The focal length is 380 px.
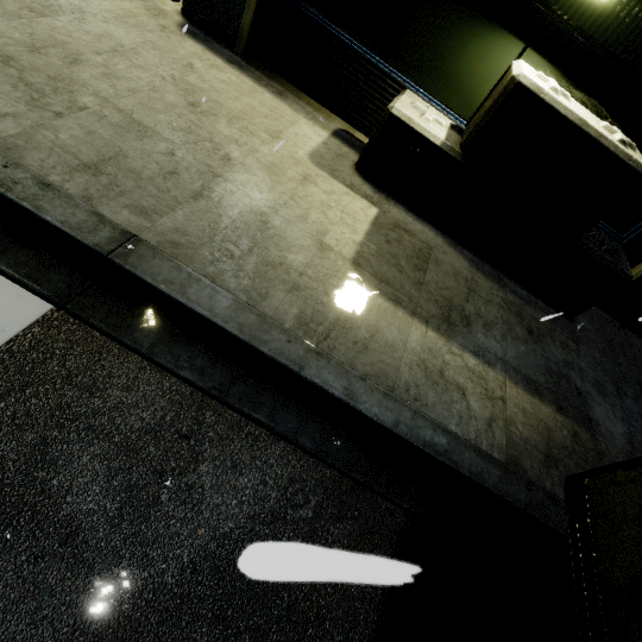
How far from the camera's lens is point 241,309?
10.3 feet

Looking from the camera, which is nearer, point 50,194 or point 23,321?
point 23,321

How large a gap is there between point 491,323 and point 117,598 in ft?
14.0

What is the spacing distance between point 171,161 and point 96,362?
2148 millimetres

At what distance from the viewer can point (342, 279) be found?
388cm

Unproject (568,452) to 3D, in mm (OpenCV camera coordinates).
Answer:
(2591, 1362, 3865)

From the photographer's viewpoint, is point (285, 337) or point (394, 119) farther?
point (394, 119)

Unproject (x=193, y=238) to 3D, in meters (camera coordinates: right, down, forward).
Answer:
(-1.10, -0.73, 3.37)

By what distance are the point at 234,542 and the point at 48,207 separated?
8.96 feet

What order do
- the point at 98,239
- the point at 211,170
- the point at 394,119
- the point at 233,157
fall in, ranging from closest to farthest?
the point at 98,239, the point at 211,170, the point at 233,157, the point at 394,119

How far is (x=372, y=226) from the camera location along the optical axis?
467cm

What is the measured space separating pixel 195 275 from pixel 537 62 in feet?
16.9

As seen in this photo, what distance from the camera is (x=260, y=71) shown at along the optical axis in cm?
573

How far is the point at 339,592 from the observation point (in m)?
2.56

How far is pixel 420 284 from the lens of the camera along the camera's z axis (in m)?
4.41

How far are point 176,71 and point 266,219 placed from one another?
2520mm

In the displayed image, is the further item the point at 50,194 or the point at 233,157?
the point at 233,157

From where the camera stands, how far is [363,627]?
2501mm

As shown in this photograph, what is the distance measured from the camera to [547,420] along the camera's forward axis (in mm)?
4008

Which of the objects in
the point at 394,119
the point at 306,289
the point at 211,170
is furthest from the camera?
the point at 394,119

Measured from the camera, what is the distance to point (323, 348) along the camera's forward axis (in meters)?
3.29

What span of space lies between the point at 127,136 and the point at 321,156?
7.73ft

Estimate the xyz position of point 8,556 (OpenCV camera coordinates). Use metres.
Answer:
(-1.58, 1.20, 2.05)
